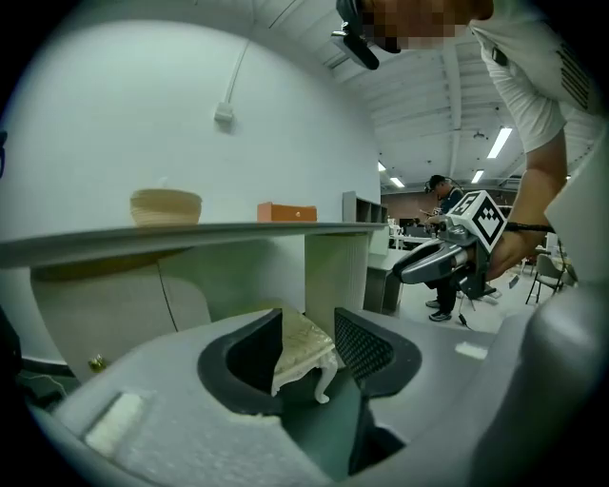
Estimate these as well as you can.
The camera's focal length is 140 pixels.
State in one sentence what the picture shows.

The picture shows a fisheye view from a gripper near a pale shelf unit, with one person leaning in at the right and another standing in the background.

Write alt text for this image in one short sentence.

A gripper's dark jaws around a small pale object with curved legs, in front of a shelf.

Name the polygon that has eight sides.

An octagon

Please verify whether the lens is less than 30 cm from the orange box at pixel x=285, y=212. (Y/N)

N

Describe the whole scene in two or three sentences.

A wide-angle view looks past a gripper's dark jaws, which are around a small pale object with curved legs, towards a curved shelf holding a round woven-looking container and an orange box. On the right, a person in a white top holds a device with a black-and-white patterned marker on it. Behind them, another person in a dark cap stands in a large room with ceiling lights and chairs.

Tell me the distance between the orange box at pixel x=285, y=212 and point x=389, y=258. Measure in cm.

approx. 121.1 cm

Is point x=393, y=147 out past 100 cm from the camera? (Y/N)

Y

